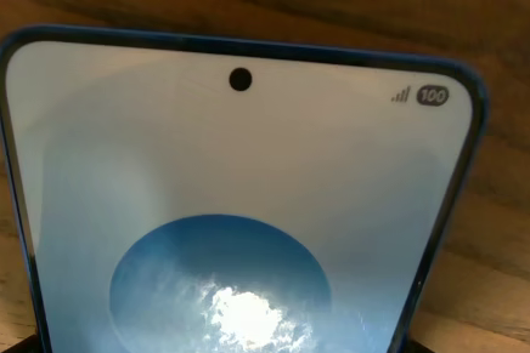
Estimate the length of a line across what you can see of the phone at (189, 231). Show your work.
Actual span ≈ 7.9 cm
Edges: (20, 231), (444, 231)
Span in pixels = 444 - 20 = 424 px
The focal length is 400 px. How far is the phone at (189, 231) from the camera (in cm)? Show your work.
Depth = focal length · actual span / span in pixels = 400 · 7.9 / 424 = 7.5 cm
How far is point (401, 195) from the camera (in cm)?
6.8
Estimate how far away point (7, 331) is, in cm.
9.4
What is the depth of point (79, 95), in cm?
6.3
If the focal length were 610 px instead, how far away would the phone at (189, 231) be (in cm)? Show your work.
Depth = focal length · actual span / span in pixels = 610 · 7.9 / 424 = 11.4 cm
